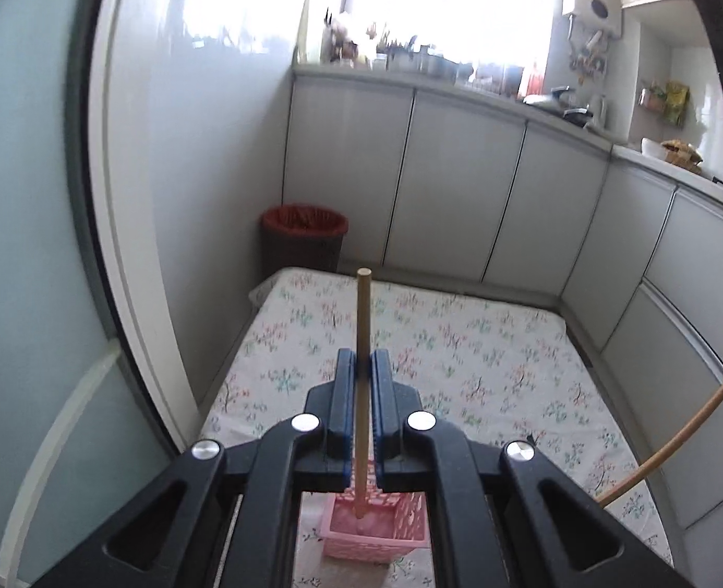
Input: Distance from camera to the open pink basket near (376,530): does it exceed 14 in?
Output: No.
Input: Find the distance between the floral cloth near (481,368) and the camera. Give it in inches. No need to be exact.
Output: Somewhere near 19 in.
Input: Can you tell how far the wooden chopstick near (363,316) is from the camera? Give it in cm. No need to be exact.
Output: It's about 12 cm away.
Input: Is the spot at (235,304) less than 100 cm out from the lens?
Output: Yes.
